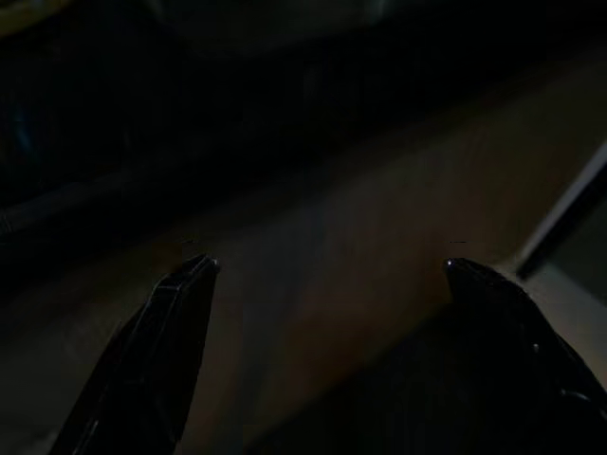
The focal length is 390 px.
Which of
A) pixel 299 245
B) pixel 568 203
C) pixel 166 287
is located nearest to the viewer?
pixel 166 287

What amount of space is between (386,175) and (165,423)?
0.284 meters

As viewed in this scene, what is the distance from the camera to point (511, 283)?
0.298 ft

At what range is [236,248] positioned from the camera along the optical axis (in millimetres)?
276

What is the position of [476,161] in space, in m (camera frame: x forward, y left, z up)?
(0.415, -0.183, 0.064)

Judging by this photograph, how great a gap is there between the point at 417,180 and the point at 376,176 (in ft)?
0.225

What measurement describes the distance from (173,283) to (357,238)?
0.294 m

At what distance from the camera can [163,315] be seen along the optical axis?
80 millimetres

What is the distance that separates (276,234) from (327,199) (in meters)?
0.048

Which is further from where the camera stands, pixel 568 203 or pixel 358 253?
pixel 568 203

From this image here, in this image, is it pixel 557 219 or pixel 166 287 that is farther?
pixel 557 219

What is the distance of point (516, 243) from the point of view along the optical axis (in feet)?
2.611

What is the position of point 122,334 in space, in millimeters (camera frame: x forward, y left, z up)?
(78, 37, -23)

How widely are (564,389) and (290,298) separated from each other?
1.049 feet

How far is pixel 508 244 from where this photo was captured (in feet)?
2.550

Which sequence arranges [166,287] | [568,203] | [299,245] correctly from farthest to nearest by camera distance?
[568,203] → [299,245] → [166,287]

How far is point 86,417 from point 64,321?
0.196 meters

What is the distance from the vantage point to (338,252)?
1.216 ft

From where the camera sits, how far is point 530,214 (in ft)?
2.384

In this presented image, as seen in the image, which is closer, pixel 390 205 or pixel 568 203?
pixel 390 205

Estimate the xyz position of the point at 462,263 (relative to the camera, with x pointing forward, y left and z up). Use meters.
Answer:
(0.109, -0.044, -0.012)

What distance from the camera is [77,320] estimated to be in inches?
9.10

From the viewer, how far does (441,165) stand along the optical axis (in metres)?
0.375
